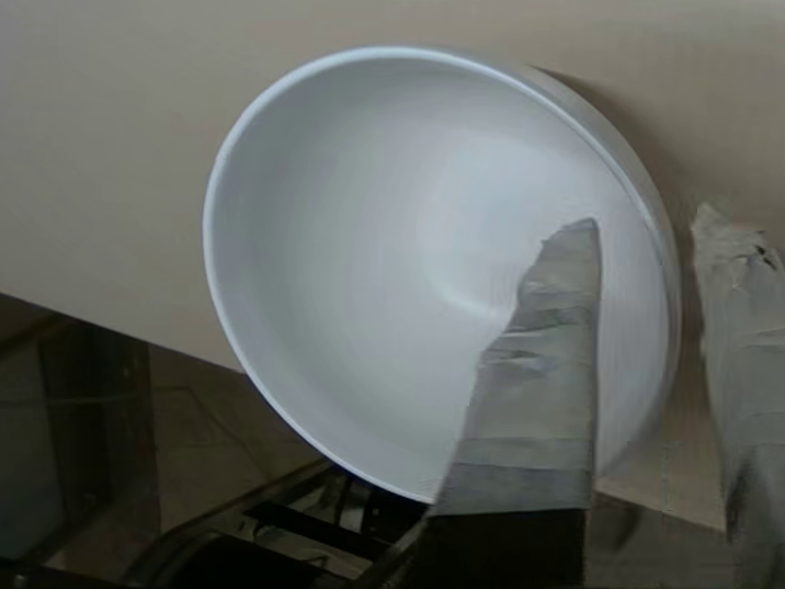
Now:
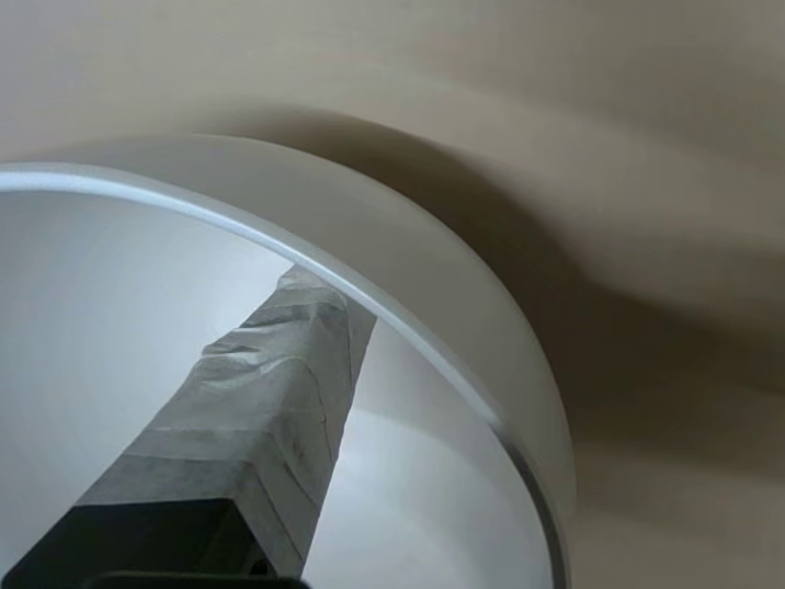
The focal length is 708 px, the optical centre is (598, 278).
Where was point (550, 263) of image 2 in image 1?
[665, 168]
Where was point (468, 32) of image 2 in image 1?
out of view
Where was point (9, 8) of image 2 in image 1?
out of view
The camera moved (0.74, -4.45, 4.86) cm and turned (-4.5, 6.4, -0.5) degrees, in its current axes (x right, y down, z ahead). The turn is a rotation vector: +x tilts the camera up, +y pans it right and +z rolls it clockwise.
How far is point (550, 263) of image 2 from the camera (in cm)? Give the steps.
Match in image 1: (665, 168)
Lens distortion: small
Corrected for the turn = (665, 168) rotated by (4.5, -6.4, 0.5) degrees = (587, 111)
Disparity in y = 111 - 263 = -152 px
Pixels from centre = 111 - 278 = -167 px
Depth = (focal length × move down - pixels from centre × move ahead) / disparity = (708 × (-4.45) - (-167) × 4.86) / (-152) = (-3150.6 - (-811.62)) / (-152) = -2338.98 / (-152) = 15.4 cm
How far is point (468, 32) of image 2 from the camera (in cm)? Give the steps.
Match in image 1: out of view, so can't triangulate
Depth ≈ 13.1 cm
